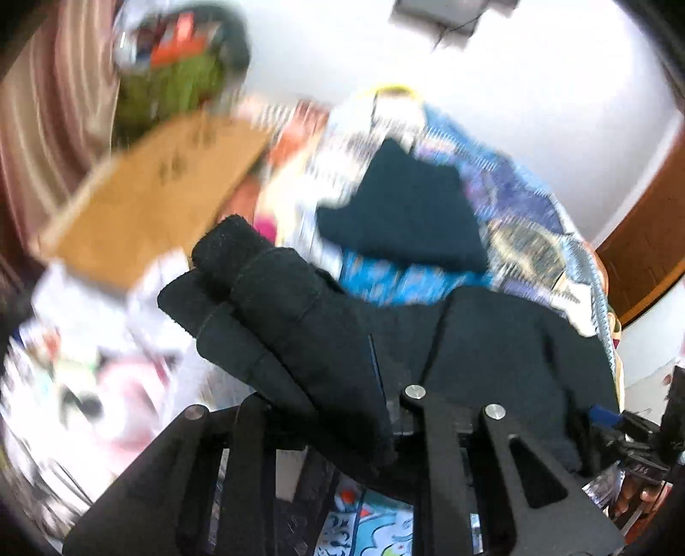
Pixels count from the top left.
> Can you tell if the surface at column 136, row 241 is closer to the camera than the surface at column 476, row 150?
A: No
B: Yes
B: Yes
> Q: distance between the surface at column 136, row 241 and the surface at column 427, row 196?
A: 492mm
B: 335mm
A: 492mm
> The surface at column 496, row 92: how much farther than the surface at column 517, row 387?
A: 280mm
B: 817mm
C: 1395mm
D: 478mm
B: 817mm
> Check which of the surface at column 427, row 196 and the surface at column 238, row 268 is farther from the camera.
A: the surface at column 427, row 196
B: the surface at column 238, row 268
A: the surface at column 427, row 196
> Tell me the distance from the camera to the surface at column 426, row 306.
A: 266mm
B: 377mm
A: 266mm
> I'm wondering how far the surface at column 238, row 268 is from the surface at column 476, row 150.
A: 531mm
B: 778mm
B: 778mm
> Please compute the straight-line distance between the surface at column 517, row 387 and the surface at column 426, row 306.
A: 382mm
B: 129mm
C: 657mm
D: 222mm
B: 129mm
